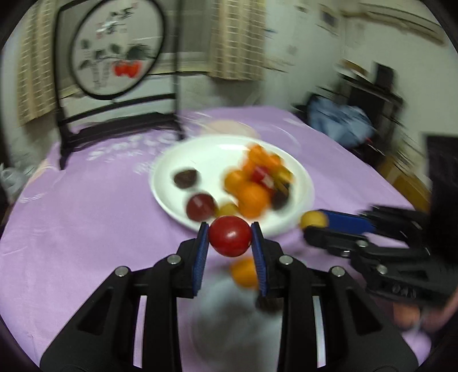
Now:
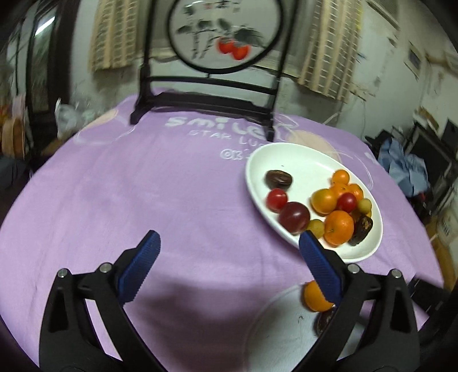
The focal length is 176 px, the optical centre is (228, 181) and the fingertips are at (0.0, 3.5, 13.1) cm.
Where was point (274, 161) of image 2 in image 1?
[181, 160]
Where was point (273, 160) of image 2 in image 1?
[180, 160]
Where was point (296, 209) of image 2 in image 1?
[198, 200]
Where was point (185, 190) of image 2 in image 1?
[108, 213]
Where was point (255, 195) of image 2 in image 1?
[160, 200]
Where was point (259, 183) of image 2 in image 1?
[168, 186]
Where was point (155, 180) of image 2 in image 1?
[85, 213]
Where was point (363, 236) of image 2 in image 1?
[284, 199]
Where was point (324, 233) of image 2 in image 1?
[238, 211]
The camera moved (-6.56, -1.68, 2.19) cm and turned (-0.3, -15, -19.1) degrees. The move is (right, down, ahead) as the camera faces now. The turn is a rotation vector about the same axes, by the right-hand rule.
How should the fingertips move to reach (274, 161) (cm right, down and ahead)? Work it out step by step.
Match in image 1: (181, 160)
Lens distortion: small
Corrected for the turn = (181, 160) rotated by (0.3, 15, 19.1) degrees = (237, 153)
Disparity in x = 237 - 274 = -37 px
Pixels from centre = 237 - 228 = 9 px
Depth = (focal length · move right - pixels from centre · move ahead) / disparity = (176 · (-6.56) - 9 · 2.19) / (-37) = (-1154.56 - 19.71) / (-37) = -1174.27 / (-37) = 31.7 cm
Right of the camera ≈ 8.4 cm
Down from the camera ≈ -3.8 cm
Offset = (right, down, depth) - fingertips = (8.4, -3.8, 31.7) - (0.0, 3.5, 13.1) = (8.4, -7.3, 18.6) cm
Between the fingers? no
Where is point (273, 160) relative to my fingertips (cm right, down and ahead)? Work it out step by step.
Match in image 1: (180, 160)
Lens distortion: small
Corrected for the turn = (180, 160) rotated by (0.3, 15, 19.1) degrees = (236, 153)
Disparity in x = 236 - 273 = -37 px
Pixels from centre = 236 - 228 = 8 px
Depth = (focal length · move right - pixels from centre · move ahead) / disparity = (176 · (-6.56) - 8 · 2.19) / (-37) = (-1154.56 - 17.52) / (-37) = -1172.08 / (-37) = 31.7 cm
Right of the camera ≈ 8.3 cm
Down from the camera ≈ -4.0 cm
Offset = (right, down, depth) - fingertips = (8.3, -4.0, 31.7) - (0.0, 3.5, 13.1) = (8.3, -7.5, 18.6) cm
Between the fingers? no
